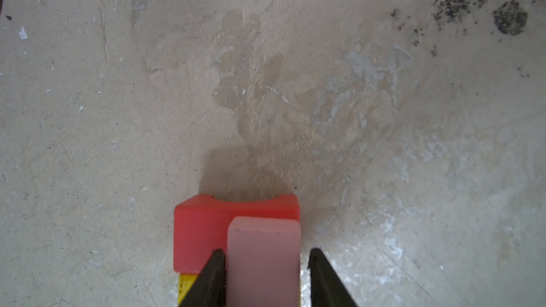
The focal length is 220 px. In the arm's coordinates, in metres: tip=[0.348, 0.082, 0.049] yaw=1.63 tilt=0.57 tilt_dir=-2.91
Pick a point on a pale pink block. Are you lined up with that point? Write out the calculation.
Pale pink block: at (265, 240)
Where the gripper would land: (263, 263)
Offset right in the image: about 0.002 m
Offset up in the image: about 0.011 m
Image right, in the arm's axes = (cos(yaw), sin(yaw)) = (cos(1.63), sin(1.63)) = (-0.059, 0.998)
Image up, in the arm's axes = (-sin(yaw), cos(yaw)) = (-0.998, -0.059)
Move = offset right * image right + offset up * image up = 0.002 * (-0.059, 0.998) + 0.011 * (-0.998, -0.059) = (-0.011, 0.001) m
New position = tip + move = (0.348, 0.082) + (-0.011, 0.001) = (0.337, 0.083) m
Length of the move = sqrt((-0.011)^2 + 0.001^2) = 0.011 m
Lined up (within 0.02 m)? 0.011 < 0.02, so yes
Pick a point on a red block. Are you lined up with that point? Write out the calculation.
Red block: at (203, 216)
Where the gripper would land: (263, 263)
Offset right in the image: about -0.029 m
Offset up in the image: about 0.016 m
Image right, in the arm's axes = (cos(yaw), sin(yaw)) = (cos(1.63), sin(1.63)) = (-0.059, 0.998)
Image up, in the arm's axes = (-sin(yaw), cos(yaw)) = (-0.998, -0.059)
Move = offset right * image right + offset up * image up = -0.029 * (-0.059, 0.998) + 0.016 * (-0.998, -0.059) = (-0.014, -0.030) m
New position = tip + move = (0.348, 0.082) + (-0.014, -0.030) = (0.334, 0.052) m
Length of the move = sqrt((-0.014)^2 + (-0.030)^2) = 0.033 m
Lined up (within 0.02 m)? 0.033 >= 0.02, so no
